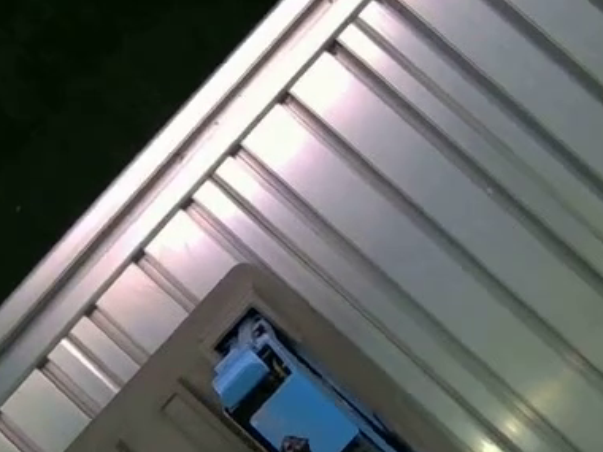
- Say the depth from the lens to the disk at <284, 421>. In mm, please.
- about 187 mm
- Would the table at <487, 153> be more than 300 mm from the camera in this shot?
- yes
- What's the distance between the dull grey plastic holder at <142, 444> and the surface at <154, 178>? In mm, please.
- about 144 mm
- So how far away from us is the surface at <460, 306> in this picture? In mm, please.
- about 354 mm
